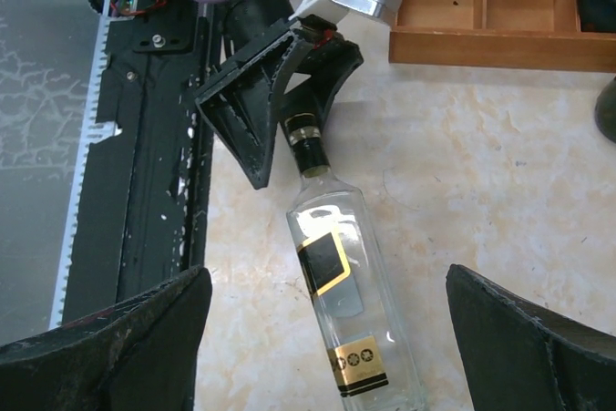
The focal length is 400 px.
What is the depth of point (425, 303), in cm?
36.0
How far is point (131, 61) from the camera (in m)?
0.443
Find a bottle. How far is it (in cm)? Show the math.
Location: (332, 232)
Opposite edges: (309, 290), (383, 266)
Span in pixels = sqrt((383 - 309)^2 + (290 - 266)^2) = 78 px
Real span: about 6.3 cm
Distance from the camera = focal length * real span / span in pixels = 400 * 6.3 / 78 = 32.3 cm
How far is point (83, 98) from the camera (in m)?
0.436
